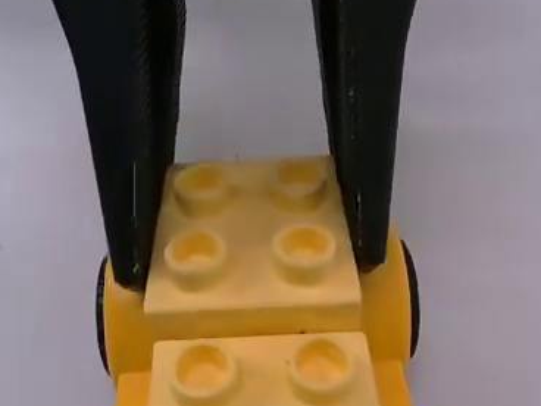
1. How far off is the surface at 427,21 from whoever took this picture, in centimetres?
24.1 centimetres
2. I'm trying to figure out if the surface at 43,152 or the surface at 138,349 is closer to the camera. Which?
the surface at 138,349
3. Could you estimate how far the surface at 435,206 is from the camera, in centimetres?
16.1 centimetres
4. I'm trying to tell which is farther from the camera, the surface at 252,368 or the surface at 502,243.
the surface at 502,243
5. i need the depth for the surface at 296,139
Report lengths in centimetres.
18.7 centimetres
